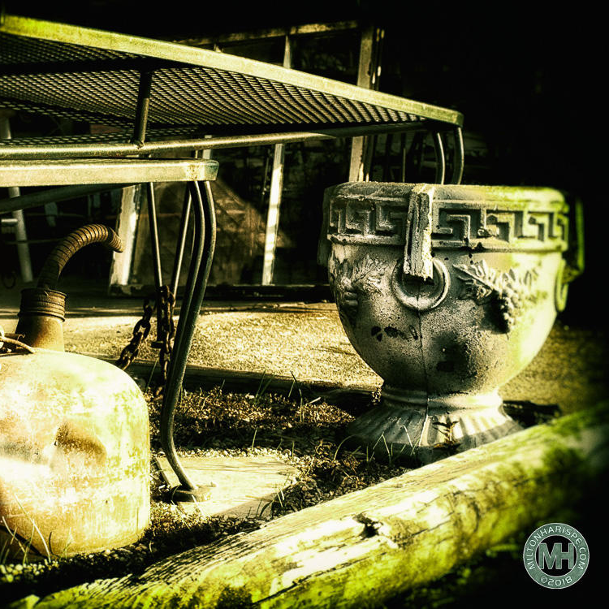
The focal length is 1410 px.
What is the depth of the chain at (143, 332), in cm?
265.0
